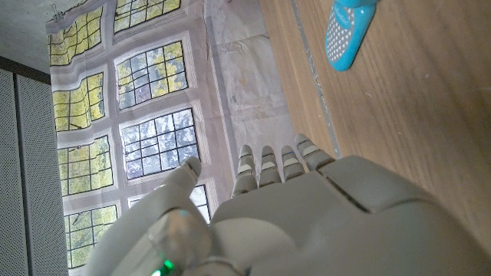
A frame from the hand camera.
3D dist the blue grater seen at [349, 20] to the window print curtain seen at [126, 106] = 667 mm
